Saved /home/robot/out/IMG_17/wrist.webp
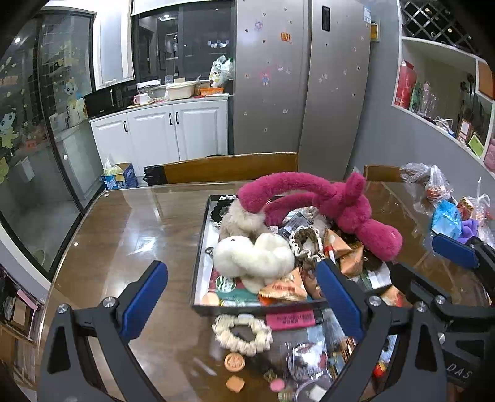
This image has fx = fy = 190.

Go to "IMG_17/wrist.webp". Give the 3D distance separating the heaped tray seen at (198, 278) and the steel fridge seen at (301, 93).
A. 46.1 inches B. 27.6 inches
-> A.
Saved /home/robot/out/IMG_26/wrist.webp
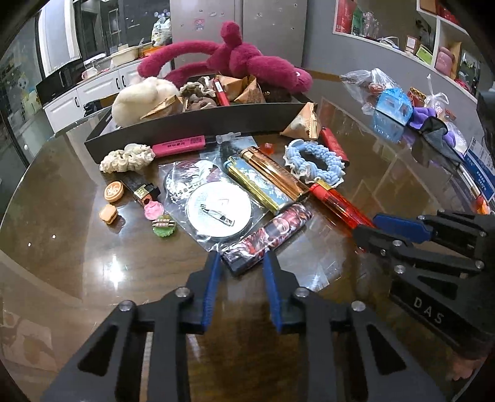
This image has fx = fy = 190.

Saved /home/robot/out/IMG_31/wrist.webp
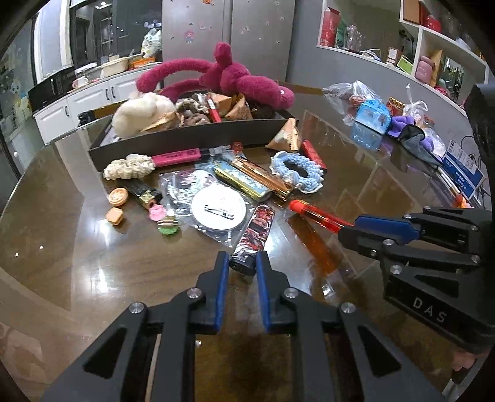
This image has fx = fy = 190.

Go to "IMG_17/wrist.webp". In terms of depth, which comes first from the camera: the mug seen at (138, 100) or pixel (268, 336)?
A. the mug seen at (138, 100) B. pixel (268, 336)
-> B.
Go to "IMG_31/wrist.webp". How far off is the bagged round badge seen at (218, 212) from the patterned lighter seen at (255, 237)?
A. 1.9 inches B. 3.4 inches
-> A.
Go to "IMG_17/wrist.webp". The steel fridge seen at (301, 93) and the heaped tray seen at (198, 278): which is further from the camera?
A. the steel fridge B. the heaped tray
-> A.
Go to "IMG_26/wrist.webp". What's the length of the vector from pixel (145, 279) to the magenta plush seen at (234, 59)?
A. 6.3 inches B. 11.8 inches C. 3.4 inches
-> B.
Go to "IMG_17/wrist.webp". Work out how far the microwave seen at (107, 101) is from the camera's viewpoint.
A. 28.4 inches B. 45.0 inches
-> B.
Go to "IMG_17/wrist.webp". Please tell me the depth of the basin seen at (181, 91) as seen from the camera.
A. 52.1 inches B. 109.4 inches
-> A.
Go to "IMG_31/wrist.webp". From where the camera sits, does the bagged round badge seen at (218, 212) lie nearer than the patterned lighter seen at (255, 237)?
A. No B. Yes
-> A.
